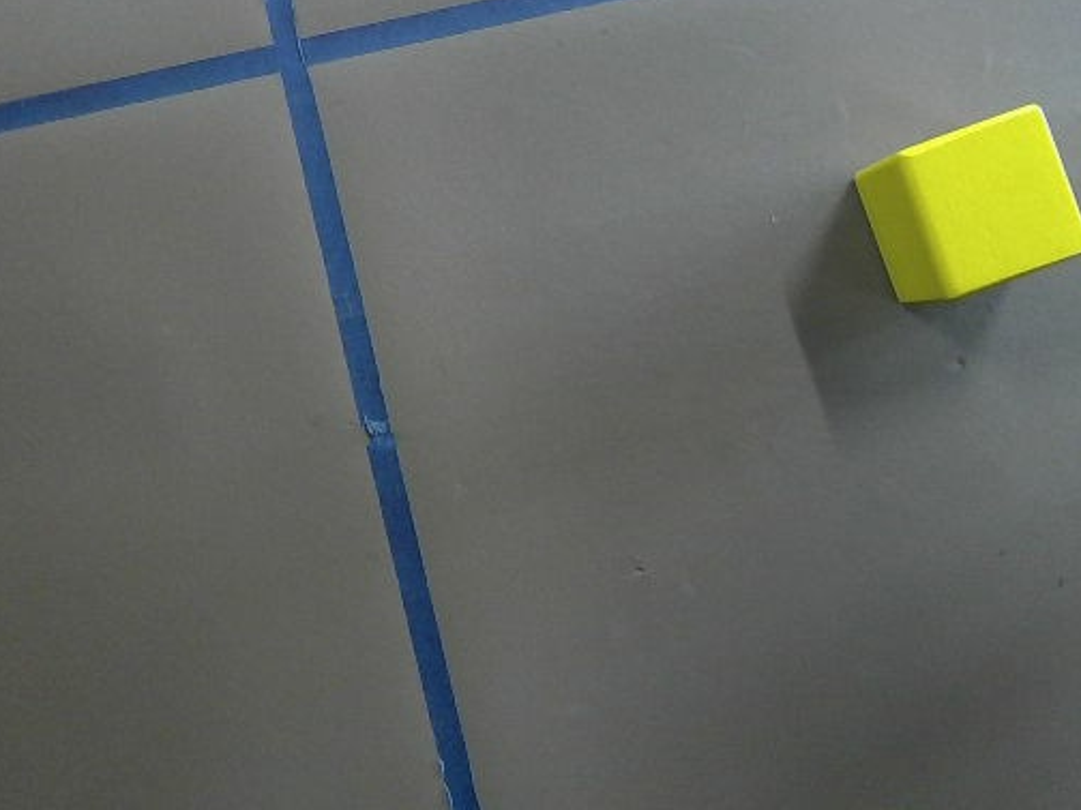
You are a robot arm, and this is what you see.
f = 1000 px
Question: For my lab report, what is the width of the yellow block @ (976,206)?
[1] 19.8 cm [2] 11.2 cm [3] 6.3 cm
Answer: [3] 6.3 cm

